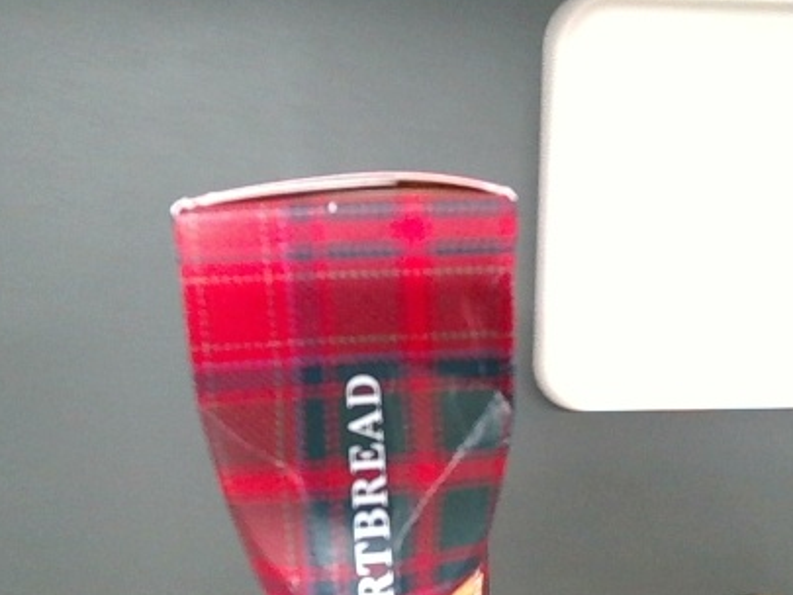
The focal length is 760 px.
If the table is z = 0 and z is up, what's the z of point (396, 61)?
0.0 inches
